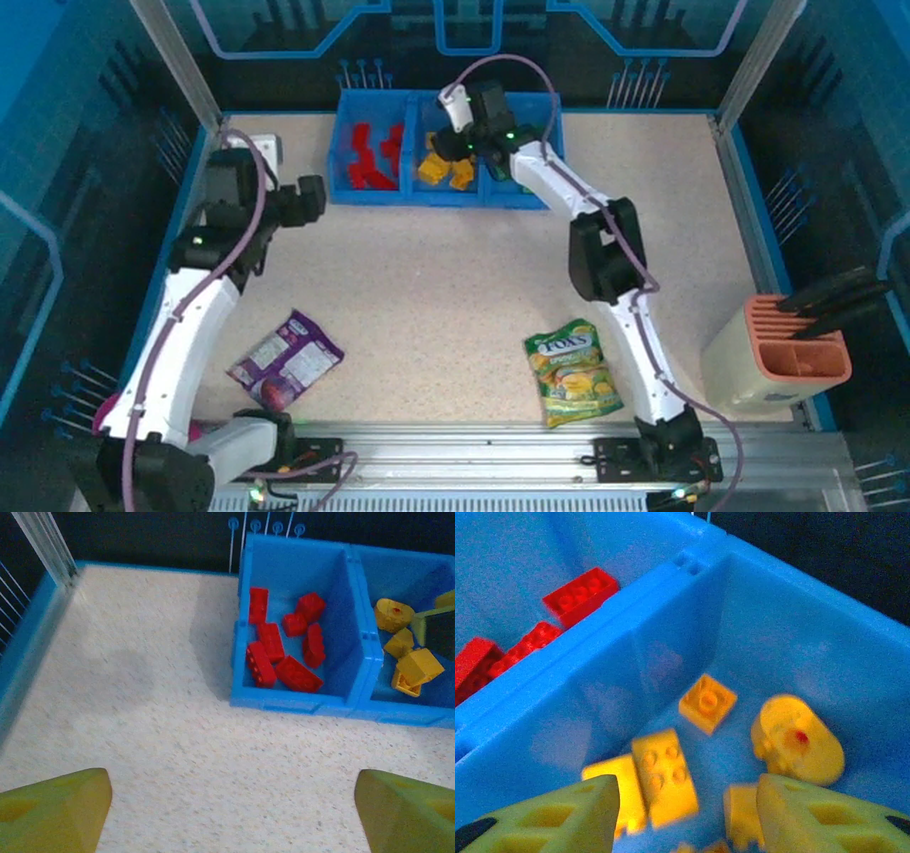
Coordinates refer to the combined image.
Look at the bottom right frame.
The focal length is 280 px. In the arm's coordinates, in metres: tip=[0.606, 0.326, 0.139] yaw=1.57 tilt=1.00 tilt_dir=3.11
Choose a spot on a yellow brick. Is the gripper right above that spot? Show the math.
Yellow brick: pixel (665, 778)
Where the gripper would land: (682, 817)
Offset right in the image ~ -0.010 m
Offset up in the image ~ 0.022 m
Image right, in the arm's axes = (cos(yaw), sin(yaw)) = (cos(1.57), sin(1.57)) = (0.001, 1.000)
Image up, in the arm's axes = (-sin(yaw), cos(yaw)) = (-1.000, 0.001)
Move = offset right * image right + offset up * image up = -0.010 * (0.001, 1.000) + 0.022 * (-1.000, 0.001) = (-0.022, -0.010) m
New position = tip + move = (0.606, 0.326) + (-0.022, -0.010) = (0.584, 0.316) m
Distance to move = sqrt((-0.022)**2 + (-0.010)**2) = 0.024 m
Lined up (within 0.02 m)? 0.024 >= 0.02, so no
